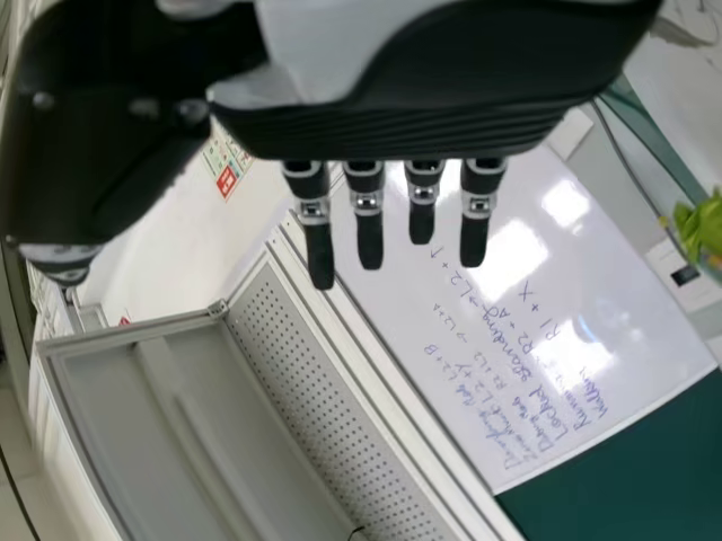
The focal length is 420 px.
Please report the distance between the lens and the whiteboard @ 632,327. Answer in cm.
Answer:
59.9 cm.
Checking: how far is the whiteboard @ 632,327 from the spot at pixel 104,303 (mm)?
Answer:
1831 mm.
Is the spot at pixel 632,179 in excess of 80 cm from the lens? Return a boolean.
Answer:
False
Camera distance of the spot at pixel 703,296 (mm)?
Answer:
493 mm.
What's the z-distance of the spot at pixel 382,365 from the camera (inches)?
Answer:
33.5 in.
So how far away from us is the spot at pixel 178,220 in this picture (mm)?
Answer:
1171 mm.
